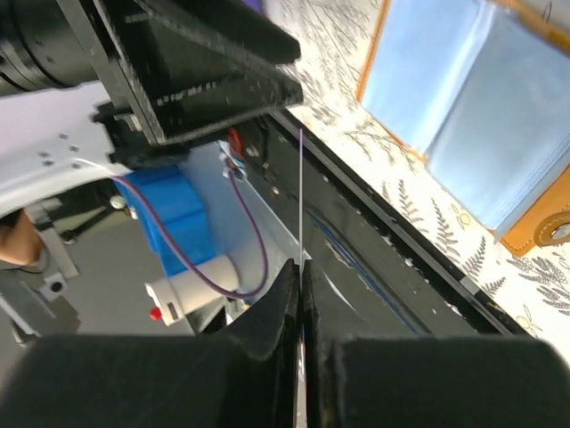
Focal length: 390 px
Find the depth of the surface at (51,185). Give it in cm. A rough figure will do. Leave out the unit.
43
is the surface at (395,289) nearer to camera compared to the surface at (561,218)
nope
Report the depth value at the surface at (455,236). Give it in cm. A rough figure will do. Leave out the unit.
26
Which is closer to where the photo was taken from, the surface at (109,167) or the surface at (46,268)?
surface at (109,167)
